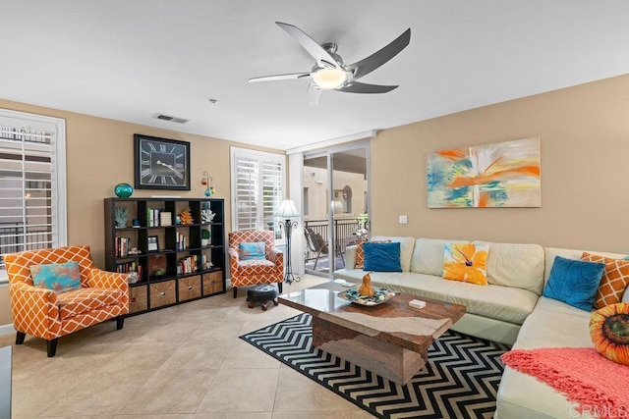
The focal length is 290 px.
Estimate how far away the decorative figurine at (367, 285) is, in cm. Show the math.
Endpoints: (365, 273), (371, 297)
Physical size: about 21.9 cm
Apparent size = sqrt((371 - 365)^2 + (297 - 273)^2) = 25 px
Depth = focal length * physical size / apparent size = 290 * 21.9 / 25 = 254.0 cm
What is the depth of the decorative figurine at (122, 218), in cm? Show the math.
Endpoints: (121, 207), (121, 228)
Physical size: about 27.5 cm
Apparent size = 228 - 207 = 21 px
Depth = focal length * physical size / apparent size = 290 * 27.5 / 21 = 379.8 cm
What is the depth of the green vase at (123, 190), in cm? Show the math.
Endpoints: (114, 190), (133, 190)
Physical size: about 25.6 cm
Apparent size = 133 - 114 = 19 px
Depth = focal length * physical size / apparent size = 290 * 25.6 / 19 = 390.7 cm
